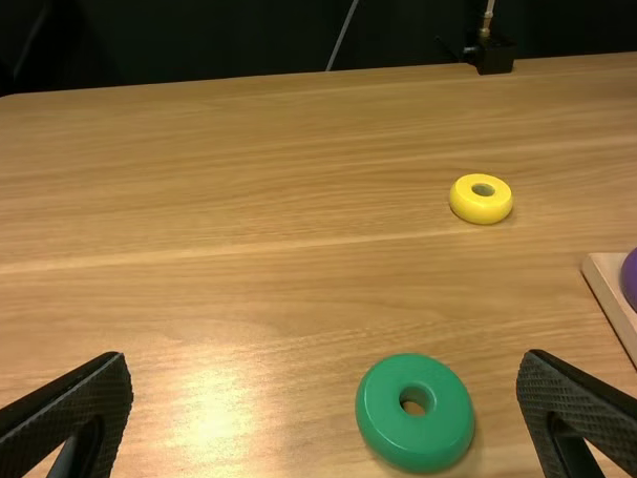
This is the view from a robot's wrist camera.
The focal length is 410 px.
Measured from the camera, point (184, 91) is 0.547 metres away.
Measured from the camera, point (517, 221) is 0.323 metres away.
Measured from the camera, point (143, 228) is 0.336 metres away.
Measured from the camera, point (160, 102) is 0.523 metres away.
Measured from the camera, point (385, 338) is 0.249 metres away.
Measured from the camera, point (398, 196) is 0.353 metres away.
